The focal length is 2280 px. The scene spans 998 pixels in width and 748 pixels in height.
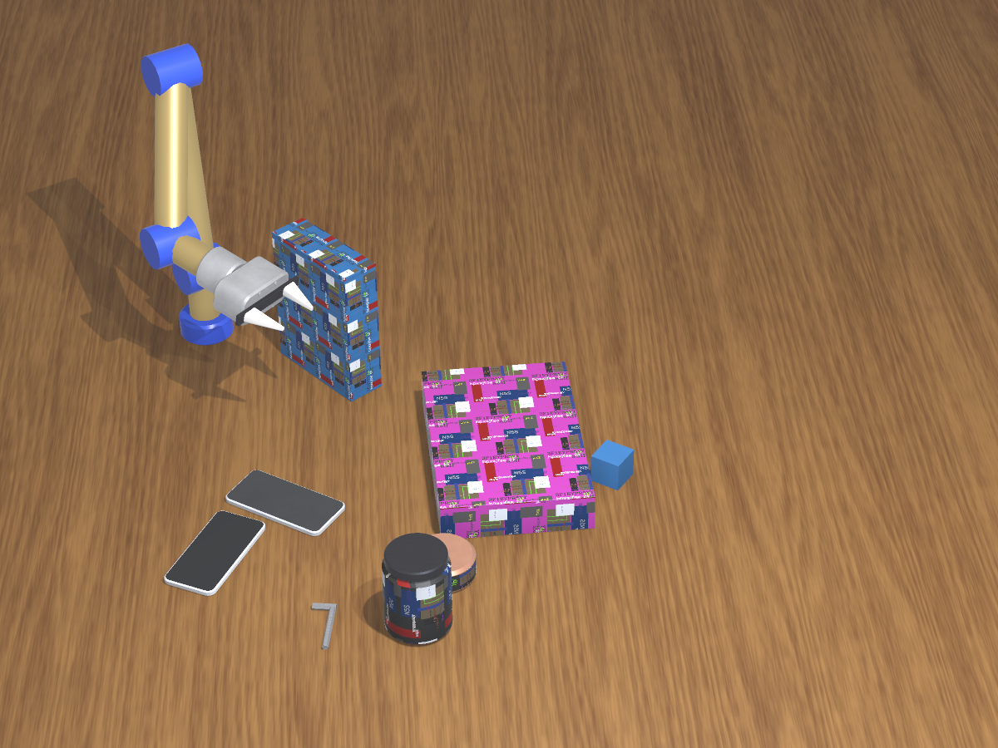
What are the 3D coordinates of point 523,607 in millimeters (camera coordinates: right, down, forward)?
(31, 295, 2872)

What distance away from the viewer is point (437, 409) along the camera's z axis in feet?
10.225

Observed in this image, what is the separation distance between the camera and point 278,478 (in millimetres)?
3073

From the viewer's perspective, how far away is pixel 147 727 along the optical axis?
270.8 cm

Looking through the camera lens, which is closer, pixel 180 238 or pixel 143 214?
pixel 180 238

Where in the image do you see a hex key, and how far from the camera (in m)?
(329, 620), 2.845 m

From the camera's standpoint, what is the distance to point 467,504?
2951mm

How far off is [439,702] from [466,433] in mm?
461

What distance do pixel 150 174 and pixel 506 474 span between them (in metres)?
1.036

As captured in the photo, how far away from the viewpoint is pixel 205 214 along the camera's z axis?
3238mm

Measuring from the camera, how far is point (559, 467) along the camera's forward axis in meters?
3.012

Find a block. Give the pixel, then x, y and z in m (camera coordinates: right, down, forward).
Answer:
(612, 465), at (0.151, 0.121, 3.038)

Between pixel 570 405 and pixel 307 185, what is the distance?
786 mm

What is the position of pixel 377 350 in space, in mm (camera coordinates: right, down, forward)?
(-170, -33, 3212)

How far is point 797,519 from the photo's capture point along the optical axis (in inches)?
118.39

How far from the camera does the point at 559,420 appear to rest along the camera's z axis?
3.095 m

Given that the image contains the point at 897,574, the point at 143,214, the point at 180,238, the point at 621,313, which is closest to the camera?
the point at 897,574

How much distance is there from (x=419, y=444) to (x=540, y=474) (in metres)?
0.222

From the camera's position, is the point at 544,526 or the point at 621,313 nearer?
the point at 544,526
